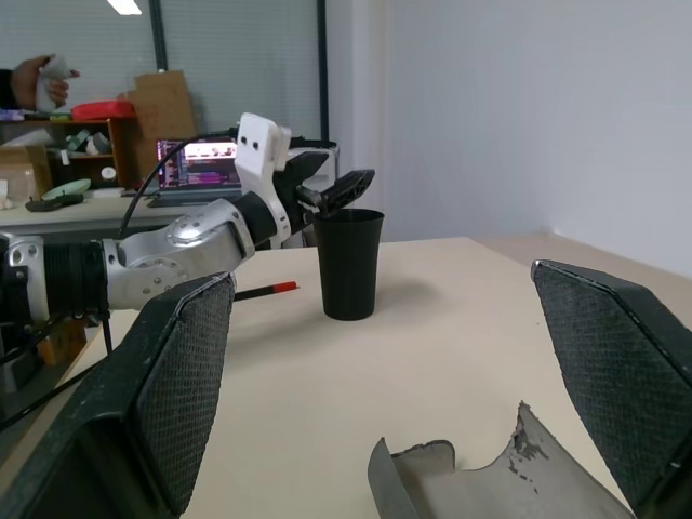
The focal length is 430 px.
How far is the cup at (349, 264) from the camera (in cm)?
48.3
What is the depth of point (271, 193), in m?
0.387
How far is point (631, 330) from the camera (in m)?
0.068
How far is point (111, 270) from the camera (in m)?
0.332
